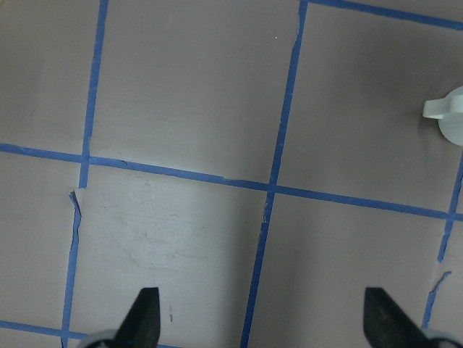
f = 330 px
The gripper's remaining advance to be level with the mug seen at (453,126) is 280 mm.
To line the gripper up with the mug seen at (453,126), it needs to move 271 mm to the right.
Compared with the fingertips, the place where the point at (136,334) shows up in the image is lower.
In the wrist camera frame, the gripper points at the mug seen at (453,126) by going up.
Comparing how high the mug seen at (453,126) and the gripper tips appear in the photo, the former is higher.
